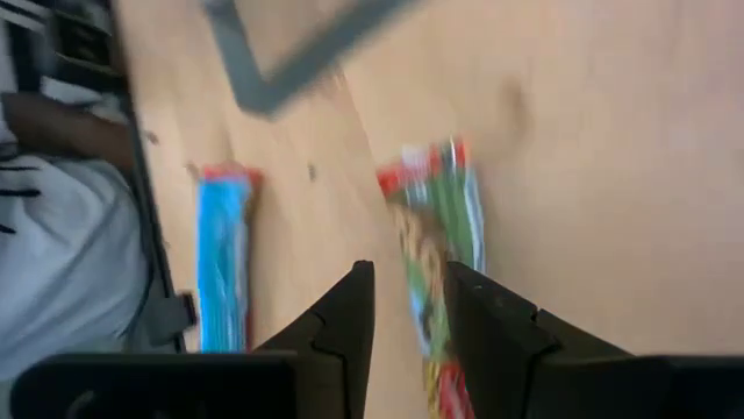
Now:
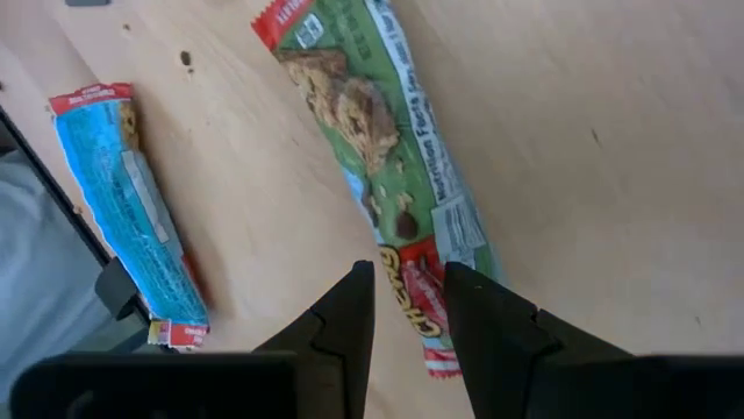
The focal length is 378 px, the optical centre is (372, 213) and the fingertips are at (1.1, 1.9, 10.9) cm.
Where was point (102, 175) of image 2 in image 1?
[216, 231]
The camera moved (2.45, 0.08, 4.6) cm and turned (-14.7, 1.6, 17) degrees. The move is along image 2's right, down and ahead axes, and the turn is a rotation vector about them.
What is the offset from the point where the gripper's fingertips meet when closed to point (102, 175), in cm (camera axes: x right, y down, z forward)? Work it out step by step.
In image 1: (216, 231)
Lens distortion: small
With the camera's turn undone = (216, 231) rotated by (14.7, -1.6, -17) degrees = (201, 182)
Disparity in x = 201 - 102 = 99 px
Pixels from centre = 201 - 372 = -171 px
Depth = (focal length * move right - pixels from centre * move ahead) / disparity = (378 * 2.45 - (-171) * 4.6) / 99 = (926.1 - (-786.6)) / 99 = 1712.7 / 99 = 17.3 cm
Right of the camera ~ -12.5 cm
Down from the camera ~ -1.8 cm
From the fingertips = (right, down, depth) - fingertips = (-12.5, -1.8, 17.3) - (1.1, 1.9, 10.9) = (-13.6, -3.7, 6.4) cm
Between the fingers? no
